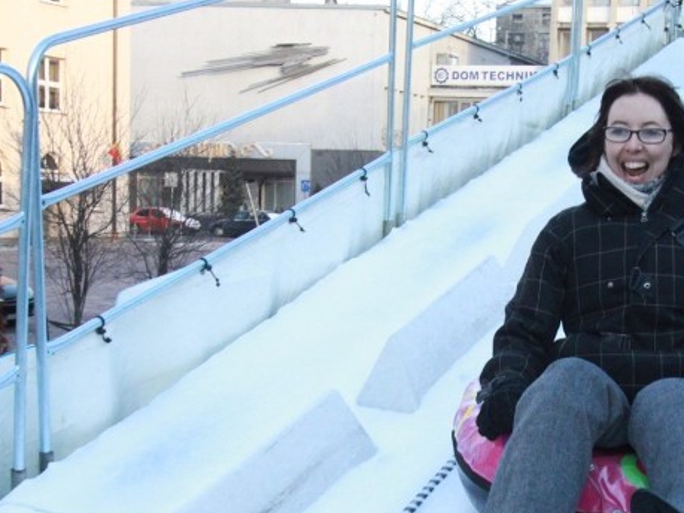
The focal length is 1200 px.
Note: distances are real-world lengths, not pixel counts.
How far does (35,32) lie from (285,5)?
1001 centimetres

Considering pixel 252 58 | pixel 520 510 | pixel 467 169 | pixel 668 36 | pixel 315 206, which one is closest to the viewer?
pixel 520 510

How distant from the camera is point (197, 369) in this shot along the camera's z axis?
3.73 m

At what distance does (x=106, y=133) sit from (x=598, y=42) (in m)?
18.6

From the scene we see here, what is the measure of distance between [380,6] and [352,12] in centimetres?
139

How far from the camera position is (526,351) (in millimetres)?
2515

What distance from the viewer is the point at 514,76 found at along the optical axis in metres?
36.7

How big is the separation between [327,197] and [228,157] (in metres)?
21.2

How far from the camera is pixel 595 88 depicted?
23.2 feet

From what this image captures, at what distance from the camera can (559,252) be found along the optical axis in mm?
2586

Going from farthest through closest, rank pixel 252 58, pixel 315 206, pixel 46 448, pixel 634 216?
pixel 252 58, pixel 315 206, pixel 46 448, pixel 634 216

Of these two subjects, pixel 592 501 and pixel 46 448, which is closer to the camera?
pixel 592 501

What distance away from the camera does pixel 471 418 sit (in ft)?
8.62

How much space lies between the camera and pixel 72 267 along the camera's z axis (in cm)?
1590

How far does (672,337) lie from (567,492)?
0.53 m

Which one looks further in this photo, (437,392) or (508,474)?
(437,392)

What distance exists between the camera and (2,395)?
9.79 feet

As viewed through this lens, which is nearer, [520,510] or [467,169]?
[520,510]

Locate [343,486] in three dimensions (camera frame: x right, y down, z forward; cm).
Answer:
(0, 57, 296)

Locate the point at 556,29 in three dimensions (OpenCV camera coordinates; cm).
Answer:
(883, -934, 4947)

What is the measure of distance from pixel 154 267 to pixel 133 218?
114 centimetres

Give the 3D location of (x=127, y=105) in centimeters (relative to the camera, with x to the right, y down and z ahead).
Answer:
(-552, -390, 3194)

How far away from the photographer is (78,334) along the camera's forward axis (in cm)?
323
